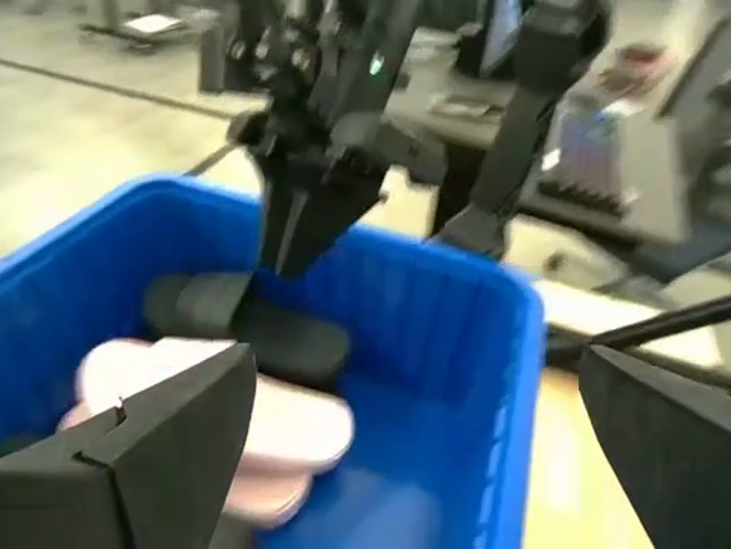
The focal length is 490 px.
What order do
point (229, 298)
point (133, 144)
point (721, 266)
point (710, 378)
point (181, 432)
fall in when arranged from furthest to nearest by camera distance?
point (133, 144), point (721, 266), point (710, 378), point (229, 298), point (181, 432)

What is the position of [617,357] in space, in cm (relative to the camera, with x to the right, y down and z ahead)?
(5.0, 1.6, 9.6)

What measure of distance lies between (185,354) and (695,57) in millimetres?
1877

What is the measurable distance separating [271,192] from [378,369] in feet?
1.02

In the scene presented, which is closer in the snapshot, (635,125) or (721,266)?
(635,125)

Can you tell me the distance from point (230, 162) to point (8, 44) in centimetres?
243.1

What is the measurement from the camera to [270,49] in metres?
0.24

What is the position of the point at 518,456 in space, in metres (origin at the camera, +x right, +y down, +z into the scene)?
(0.099, 0.118, 0.314)

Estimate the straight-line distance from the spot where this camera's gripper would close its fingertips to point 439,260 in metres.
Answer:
0.36

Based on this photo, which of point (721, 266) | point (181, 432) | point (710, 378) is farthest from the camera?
point (721, 266)

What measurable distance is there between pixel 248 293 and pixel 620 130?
952mm

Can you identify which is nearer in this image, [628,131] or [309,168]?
[309,168]

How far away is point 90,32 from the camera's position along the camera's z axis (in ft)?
13.10

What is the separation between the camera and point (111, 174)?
2.46 metres

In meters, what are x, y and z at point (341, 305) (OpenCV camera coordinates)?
(-0.025, 0.034, 0.533)

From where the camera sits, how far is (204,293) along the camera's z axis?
0.51 meters

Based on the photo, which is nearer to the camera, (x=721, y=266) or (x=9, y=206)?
(x=721, y=266)

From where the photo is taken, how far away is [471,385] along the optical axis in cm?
52.1

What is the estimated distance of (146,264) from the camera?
0.55 meters

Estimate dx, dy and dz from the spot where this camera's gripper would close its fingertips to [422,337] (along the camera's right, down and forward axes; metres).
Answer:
(0.048, 0.047, 0.411)

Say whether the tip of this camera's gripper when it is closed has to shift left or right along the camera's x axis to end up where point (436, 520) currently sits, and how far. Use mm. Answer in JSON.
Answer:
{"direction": "right", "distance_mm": 55}

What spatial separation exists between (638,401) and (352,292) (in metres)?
0.44

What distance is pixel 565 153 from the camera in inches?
36.96

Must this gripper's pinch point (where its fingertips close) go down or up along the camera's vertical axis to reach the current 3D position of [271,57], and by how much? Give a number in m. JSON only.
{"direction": "up", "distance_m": 0.128}

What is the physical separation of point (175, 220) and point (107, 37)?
14.021ft

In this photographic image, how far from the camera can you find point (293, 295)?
0.55 m

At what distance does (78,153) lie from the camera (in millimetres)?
2581
